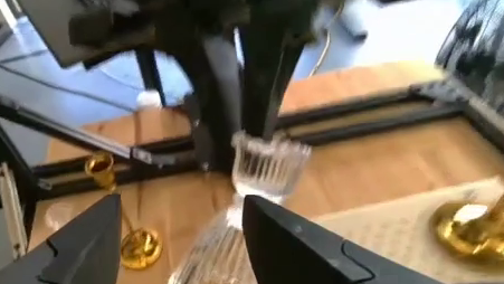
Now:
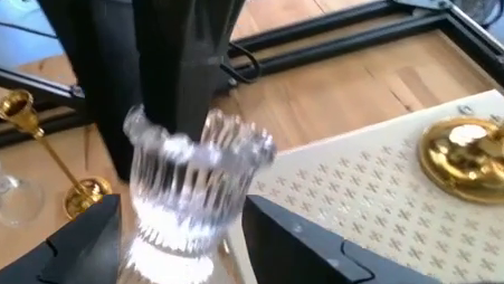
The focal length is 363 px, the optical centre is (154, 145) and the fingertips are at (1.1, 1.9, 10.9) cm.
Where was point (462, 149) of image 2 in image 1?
[465, 225]
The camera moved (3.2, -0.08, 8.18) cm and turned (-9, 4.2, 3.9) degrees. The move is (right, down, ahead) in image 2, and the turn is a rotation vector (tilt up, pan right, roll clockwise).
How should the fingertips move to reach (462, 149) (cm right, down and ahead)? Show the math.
Match in image 1: (465, 225)
Lens distortion: small
With the camera's turn undone = (465, 225) rotated by (9, -4.2, -3.9) degrees = (419, 145)
Parallax in x = 419 - 462 = -43 px
Pixels from centre = 419 - 154 = 265 px
Depth = (focal length · move right - pixels from centre · move ahead) / parallax = (363 · 3.2 - 265 · 8.18) / (-43) = (1161.6 - 2167.7) / (-43) = -1006.1 / (-43) = 23.4 cm
Right of the camera ≈ 20.2 cm
Down from the camera ≈ 0.2 cm
From the fingertips = (right, down, depth) - fingertips = (20.2, 0.2, 23.4) - (1.1, 1.9, 10.9) = (19.1, -1.7, 12.5) cm
Between the fingers? no
